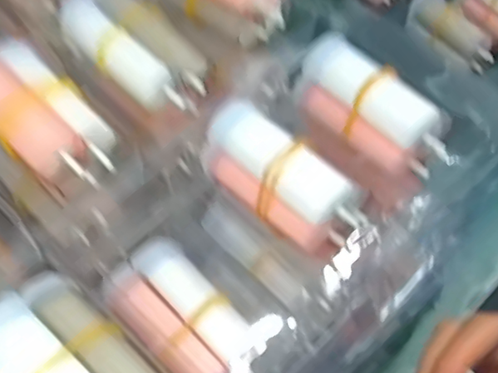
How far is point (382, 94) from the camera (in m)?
0.221
